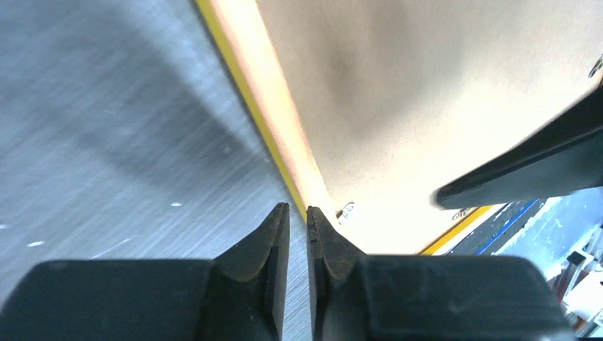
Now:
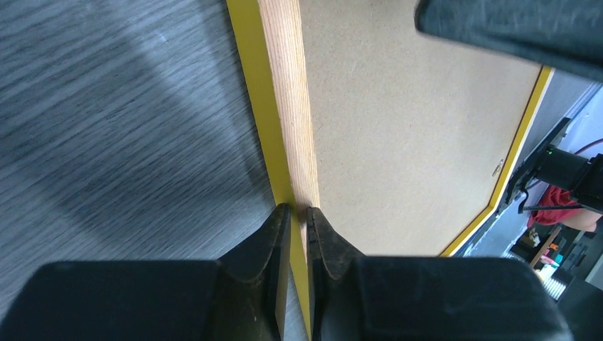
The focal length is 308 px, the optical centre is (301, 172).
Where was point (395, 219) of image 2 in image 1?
[425, 112]
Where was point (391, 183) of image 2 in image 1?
[409, 48]
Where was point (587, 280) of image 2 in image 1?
out of view
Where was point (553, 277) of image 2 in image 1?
out of view
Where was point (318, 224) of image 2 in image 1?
on the gripper
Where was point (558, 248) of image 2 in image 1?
out of view
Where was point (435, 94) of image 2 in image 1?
out of view
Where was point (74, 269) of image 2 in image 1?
on the gripper
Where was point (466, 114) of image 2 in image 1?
out of view
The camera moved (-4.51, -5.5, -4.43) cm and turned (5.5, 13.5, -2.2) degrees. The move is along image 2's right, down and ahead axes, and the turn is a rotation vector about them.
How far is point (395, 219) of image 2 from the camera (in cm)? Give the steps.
In image 1: (425, 112)
Lens distortion: small
Without the rotation = (425, 112) rotated by (-5.5, -13.5, 2.2) degrees = (347, 148)
Disparity in y = 148 - 219 = -71 px
Pixels from centre = 148 - 172 = -24 px
Depth = (focal length × move down - pixels from centre × move ahead) / disparity = (308 × (-5.5) - (-24) × (-4.43)) / (-71) = (-1694 - 106.32) / (-71) = -1800.32 / (-71) = 25.4 cm
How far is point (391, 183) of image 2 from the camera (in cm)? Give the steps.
In image 1: (409, 48)
Lens distortion: small
Without the rotation = (409, 48) rotated by (-5.5, -13.5, 2.2) degrees = (334, 89)
Disparity in y = 89 - 183 = -94 px
Pixels from centre = 89 - 172 = -83 px
Depth = (focal length × move down - pixels from centre × move ahead) / disparity = (308 × (-5.5) - (-83) × (-4.43)) / (-94) = (-1694 - 367.69) / (-94) = -2061.69 / (-94) = 21.9 cm
